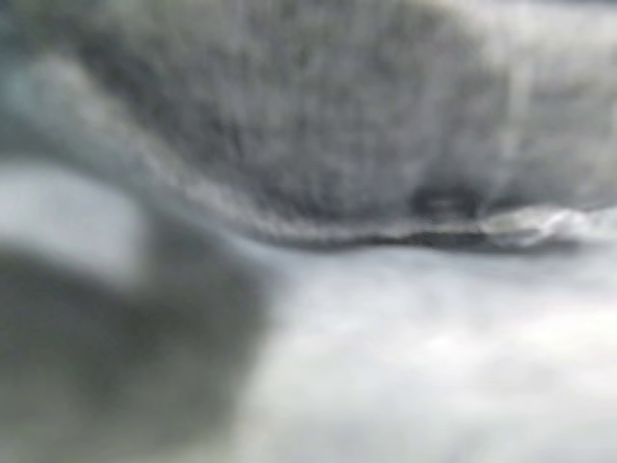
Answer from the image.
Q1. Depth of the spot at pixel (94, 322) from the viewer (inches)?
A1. 2.3 inches

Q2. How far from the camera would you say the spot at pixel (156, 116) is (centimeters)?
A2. 8.7 centimeters

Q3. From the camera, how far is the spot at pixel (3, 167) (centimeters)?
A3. 5.9 centimeters

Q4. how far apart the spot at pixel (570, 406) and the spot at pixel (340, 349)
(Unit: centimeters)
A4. 4.7 centimeters

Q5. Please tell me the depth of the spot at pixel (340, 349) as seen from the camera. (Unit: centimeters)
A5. 7.0 centimeters

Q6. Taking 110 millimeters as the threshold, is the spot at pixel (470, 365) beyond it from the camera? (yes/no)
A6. no

